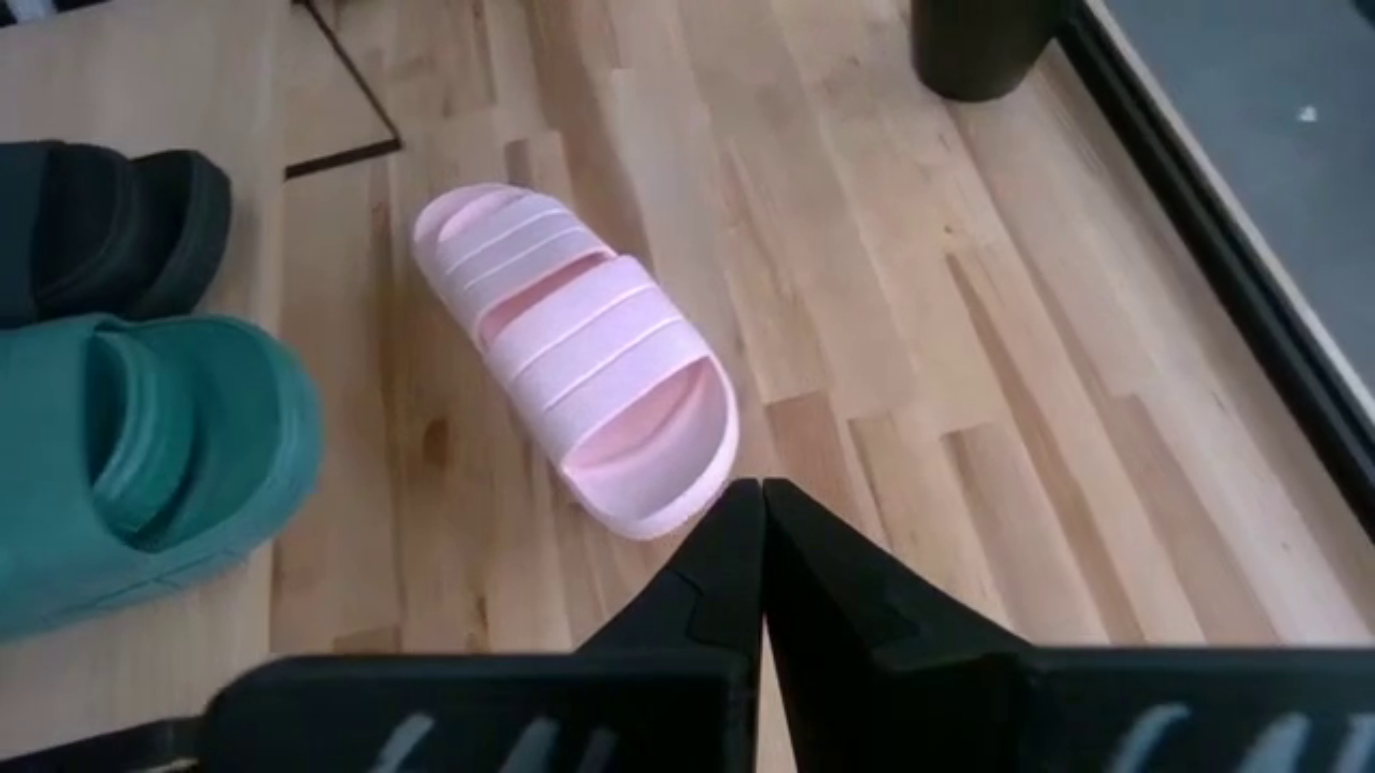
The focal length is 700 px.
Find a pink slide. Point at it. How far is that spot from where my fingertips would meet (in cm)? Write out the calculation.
Where the fingertips would meet: pixel (770, 508), depth ≈ 10.9 cm
Pink slide: pixel (583, 366), depth ≈ 33.8 cm
Forward = object depth − fingertip depth = 33.8 − 10.9 = 22.9 cm
Right of the fingertips ≈ -6.8 cm
Down from the fingertips ≈ -3.0 cm
Distance = √(forward² + right² + down²) = √(22.9² + (-6.8)² + (-3.0)²) = 24.1 cm
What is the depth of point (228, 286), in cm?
30.7
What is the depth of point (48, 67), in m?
0.379
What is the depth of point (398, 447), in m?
0.432
